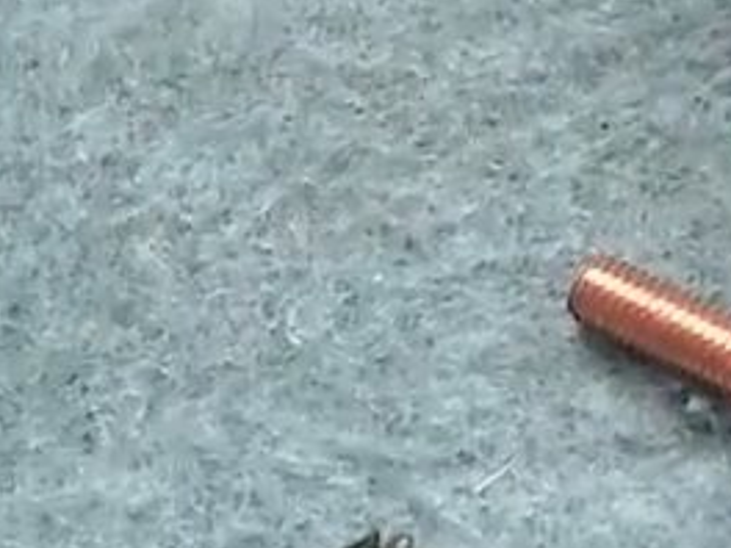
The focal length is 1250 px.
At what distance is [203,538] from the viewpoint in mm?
165

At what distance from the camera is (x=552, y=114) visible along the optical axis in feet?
0.547

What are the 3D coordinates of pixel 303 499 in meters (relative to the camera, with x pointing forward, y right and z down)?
(0.163, -0.008, 0.030)

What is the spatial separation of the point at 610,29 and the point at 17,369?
9.5 cm

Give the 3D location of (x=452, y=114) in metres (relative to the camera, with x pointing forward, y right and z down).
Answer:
(0.171, 0.012, -0.021)

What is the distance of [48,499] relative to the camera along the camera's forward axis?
174 mm

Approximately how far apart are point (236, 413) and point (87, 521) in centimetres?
2.5

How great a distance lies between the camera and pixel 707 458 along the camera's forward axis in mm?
148

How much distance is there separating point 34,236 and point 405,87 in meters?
0.058

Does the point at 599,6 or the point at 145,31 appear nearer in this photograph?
the point at 599,6

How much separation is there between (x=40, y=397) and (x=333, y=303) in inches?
1.76

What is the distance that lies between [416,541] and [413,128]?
2.20 inches

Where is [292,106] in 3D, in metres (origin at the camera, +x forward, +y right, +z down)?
(0.179, -0.010, -0.023)

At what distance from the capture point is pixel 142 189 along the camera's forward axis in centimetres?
18.3

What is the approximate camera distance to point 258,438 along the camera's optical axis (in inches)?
6.57

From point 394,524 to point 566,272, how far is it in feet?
0.129

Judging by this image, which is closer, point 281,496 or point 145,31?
point 281,496

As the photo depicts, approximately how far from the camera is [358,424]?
6.42 inches

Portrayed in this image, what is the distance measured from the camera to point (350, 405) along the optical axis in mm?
164

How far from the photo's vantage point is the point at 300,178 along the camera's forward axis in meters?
0.176
